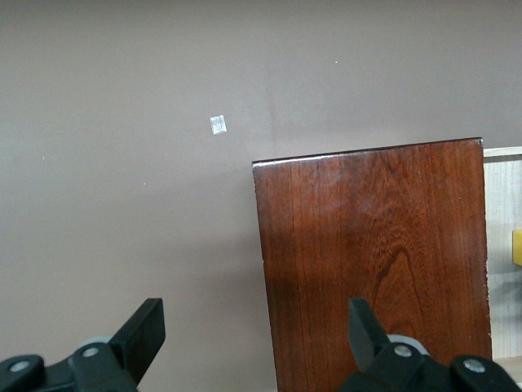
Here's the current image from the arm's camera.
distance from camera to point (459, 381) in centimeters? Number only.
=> 9.1
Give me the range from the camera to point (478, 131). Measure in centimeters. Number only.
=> 55.2
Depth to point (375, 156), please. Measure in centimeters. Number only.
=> 34.7
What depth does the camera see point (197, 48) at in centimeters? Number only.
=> 54.0
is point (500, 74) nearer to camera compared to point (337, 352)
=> no
